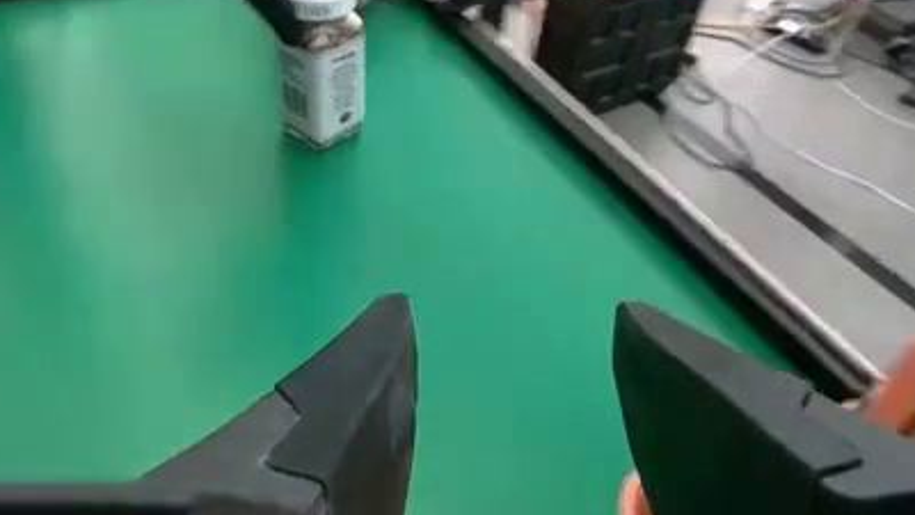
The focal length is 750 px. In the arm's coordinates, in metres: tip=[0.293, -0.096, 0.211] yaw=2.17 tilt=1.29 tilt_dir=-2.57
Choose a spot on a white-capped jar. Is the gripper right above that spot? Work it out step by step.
White-capped jar: pixel (325, 74)
Where the gripper would land: below the picture
Error right in the picture: about -0.071 m
Error up in the picture: about 0.337 m
Picture right, in the arm's axes = (cos(yaw), sin(yaw)) = (cos(2.17), sin(2.17)) = (-0.564, 0.826)
Picture up, in the arm's axes = (-sin(yaw), cos(yaw)) = (-0.826, -0.564)
Move = error right * picture right + error up * picture up = -0.071 * (-0.564, 0.826) + 0.337 * (-0.826, -0.564) = (-0.238, -0.249) m
Target = tip + move = (0.293, -0.096) + (-0.238, -0.249) = (0.055, -0.345) m
Length of the move = sqrt((-0.238)^2 + (-0.249)^2) = 0.344 m
Lined up (within 0.02 m)? 0.344 >= 0.02, so no
